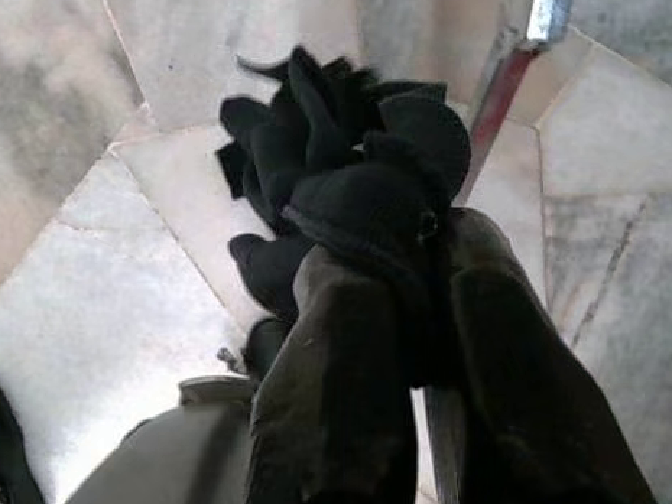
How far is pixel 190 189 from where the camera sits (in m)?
0.647

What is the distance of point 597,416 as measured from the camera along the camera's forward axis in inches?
2.46

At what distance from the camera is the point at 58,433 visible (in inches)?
25.77

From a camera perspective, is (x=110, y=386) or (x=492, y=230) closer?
(x=492, y=230)

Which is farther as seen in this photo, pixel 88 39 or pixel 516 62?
pixel 88 39

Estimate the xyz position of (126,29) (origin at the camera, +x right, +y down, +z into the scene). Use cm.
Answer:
(-22.9, -24.3, 63.3)

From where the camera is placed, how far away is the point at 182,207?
0.647 m

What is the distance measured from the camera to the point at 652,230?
688 millimetres

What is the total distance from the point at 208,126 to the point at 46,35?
20.0 cm

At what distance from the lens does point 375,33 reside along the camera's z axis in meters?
0.648

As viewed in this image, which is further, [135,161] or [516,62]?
[135,161]

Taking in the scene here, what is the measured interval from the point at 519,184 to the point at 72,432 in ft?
1.912

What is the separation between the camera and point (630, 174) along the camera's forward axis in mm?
682

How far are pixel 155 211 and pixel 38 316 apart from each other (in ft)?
0.581

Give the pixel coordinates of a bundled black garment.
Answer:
(344, 178)

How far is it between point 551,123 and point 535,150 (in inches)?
1.41

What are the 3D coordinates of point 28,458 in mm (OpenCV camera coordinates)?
(-352, 236, 655)

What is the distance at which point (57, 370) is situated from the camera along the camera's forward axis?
649 mm
